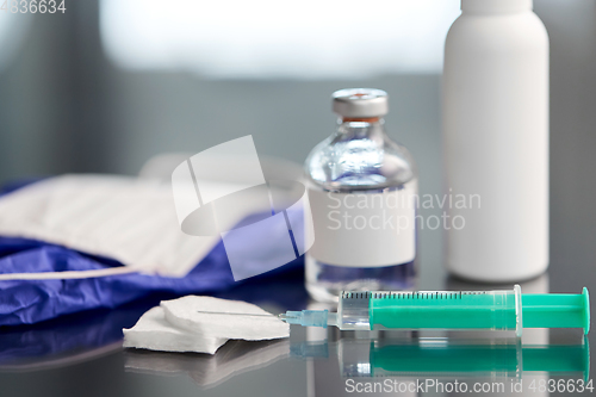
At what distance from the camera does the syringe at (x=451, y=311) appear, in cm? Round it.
34 cm
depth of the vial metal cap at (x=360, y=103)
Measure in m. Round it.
0.36 m
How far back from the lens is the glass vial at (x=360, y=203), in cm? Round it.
36 cm
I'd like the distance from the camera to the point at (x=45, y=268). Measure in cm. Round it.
38 cm
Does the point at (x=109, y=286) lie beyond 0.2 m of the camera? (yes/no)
yes
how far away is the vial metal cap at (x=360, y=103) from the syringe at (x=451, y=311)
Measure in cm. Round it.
8 cm
